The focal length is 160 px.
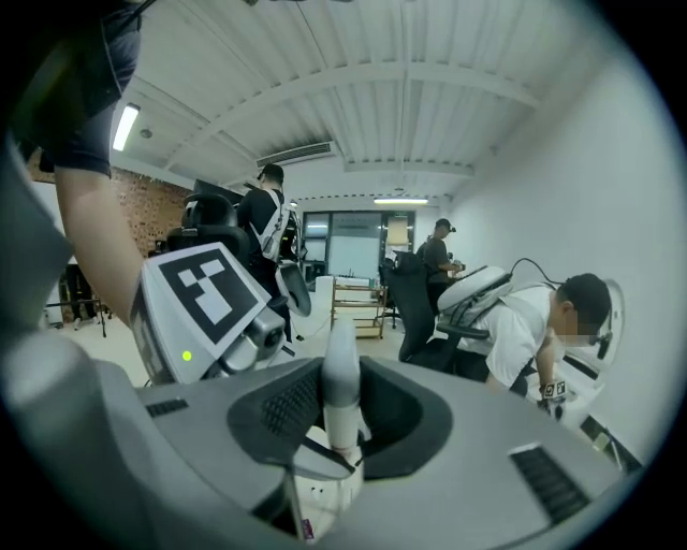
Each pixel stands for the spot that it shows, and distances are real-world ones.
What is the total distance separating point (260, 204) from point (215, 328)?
1067 millimetres

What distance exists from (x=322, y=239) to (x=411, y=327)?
14.046ft

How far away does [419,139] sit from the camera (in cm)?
190.4

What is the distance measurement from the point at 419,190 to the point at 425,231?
3.588ft

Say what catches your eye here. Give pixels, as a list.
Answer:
- white handle (340, 360)

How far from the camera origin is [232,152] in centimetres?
217.6

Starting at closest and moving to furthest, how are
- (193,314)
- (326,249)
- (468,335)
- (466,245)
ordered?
(193,314), (468,335), (466,245), (326,249)

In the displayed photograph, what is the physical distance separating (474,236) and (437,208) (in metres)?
1.905

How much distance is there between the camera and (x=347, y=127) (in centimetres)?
186.1

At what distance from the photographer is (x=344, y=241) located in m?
4.789

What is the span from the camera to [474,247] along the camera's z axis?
2332 mm

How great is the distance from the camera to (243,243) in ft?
1.929

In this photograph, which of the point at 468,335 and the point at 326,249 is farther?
the point at 326,249

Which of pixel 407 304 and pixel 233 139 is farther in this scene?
pixel 233 139

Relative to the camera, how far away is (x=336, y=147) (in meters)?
2.106

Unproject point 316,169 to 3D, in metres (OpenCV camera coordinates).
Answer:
(-0.489, -1.921, 2.693)

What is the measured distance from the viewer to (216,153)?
2081 mm

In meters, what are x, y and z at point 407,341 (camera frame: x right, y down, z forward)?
(0.403, 0.426, 0.921)
